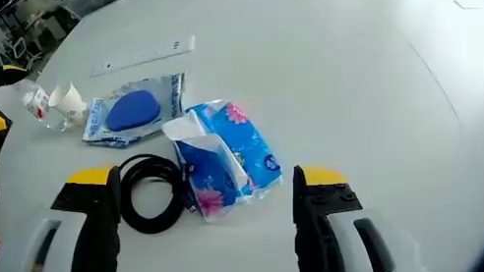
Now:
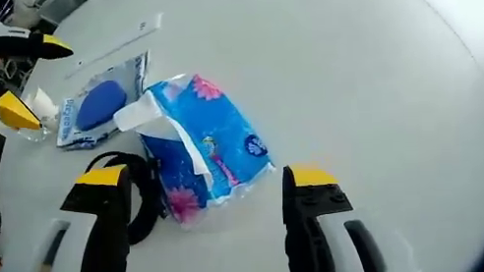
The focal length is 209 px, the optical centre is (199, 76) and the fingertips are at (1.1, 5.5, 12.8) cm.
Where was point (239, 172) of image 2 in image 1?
[258, 180]
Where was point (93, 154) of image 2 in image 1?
[124, 154]
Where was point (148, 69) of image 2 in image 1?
[184, 87]
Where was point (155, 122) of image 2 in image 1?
[204, 137]
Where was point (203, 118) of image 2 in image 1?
[233, 137]
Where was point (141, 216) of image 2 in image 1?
[170, 208]
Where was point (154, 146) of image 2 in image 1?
[188, 154]
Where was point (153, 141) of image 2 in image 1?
[188, 150]
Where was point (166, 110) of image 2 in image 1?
[208, 128]
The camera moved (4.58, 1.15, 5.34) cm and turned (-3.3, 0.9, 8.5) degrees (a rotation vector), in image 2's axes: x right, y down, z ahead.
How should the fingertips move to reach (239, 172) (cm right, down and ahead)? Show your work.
Match in image 1: (258, 180)
Lens distortion: too large to triangulate
Depth by eye ≈ 16.2 cm
Right of the camera ≈ 3.4 cm
Down from the camera ≈ 8.2 cm
Offset = (right, down, depth) - fingertips = (3.4, 8.2, 16.2) - (1.1, 5.5, 12.8) = (2.3, 2.7, 3.4) cm
Between the fingers? no
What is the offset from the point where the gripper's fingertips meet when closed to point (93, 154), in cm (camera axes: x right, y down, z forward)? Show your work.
Match in image 1: (124, 154)
Lens distortion: too large to triangulate
Depth by eye ≈ 27.5 cm
Right of the camera ≈ -16.2 cm
Down from the camera ≈ 12.0 cm
Offset = (right, down, depth) - fingertips = (-16.2, 12.0, 27.5) - (1.1, 5.5, 12.8) = (-17.3, 6.5, 14.7) cm
Between the fingers? no
